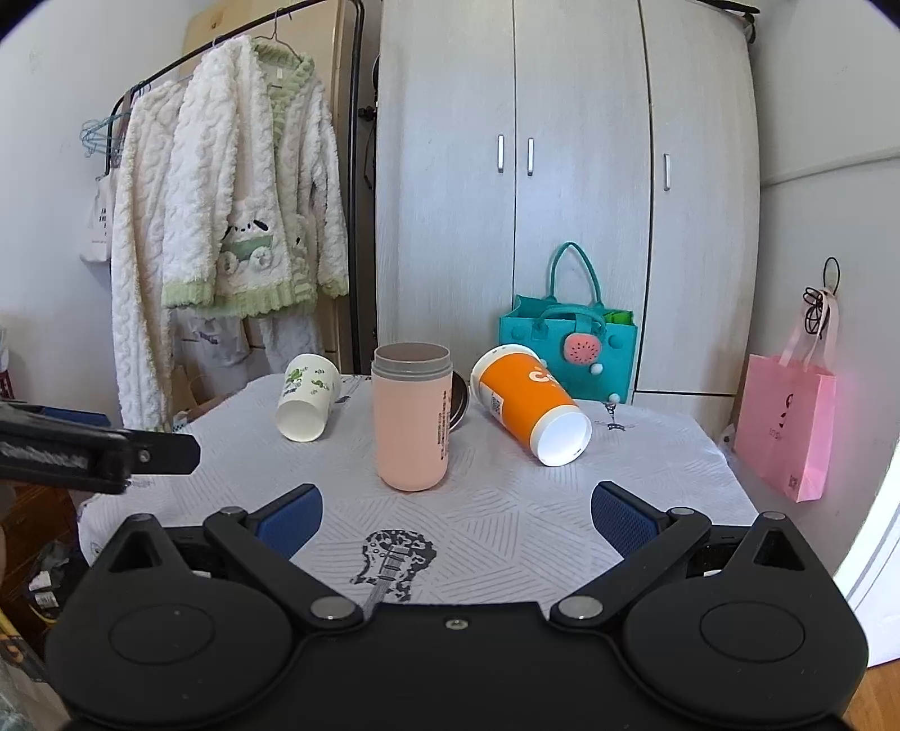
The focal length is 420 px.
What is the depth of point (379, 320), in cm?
108.5
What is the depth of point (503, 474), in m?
0.37
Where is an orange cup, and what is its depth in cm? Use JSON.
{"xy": [511, 382], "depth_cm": 41.9}
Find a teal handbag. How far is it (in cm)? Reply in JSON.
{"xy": [589, 346], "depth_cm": 82.6}
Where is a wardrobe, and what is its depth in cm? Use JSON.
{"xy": [532, 125], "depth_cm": 86.4}
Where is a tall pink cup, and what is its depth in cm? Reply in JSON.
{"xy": [410, 374], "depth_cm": 29.4}
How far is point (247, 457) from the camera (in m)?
0.37
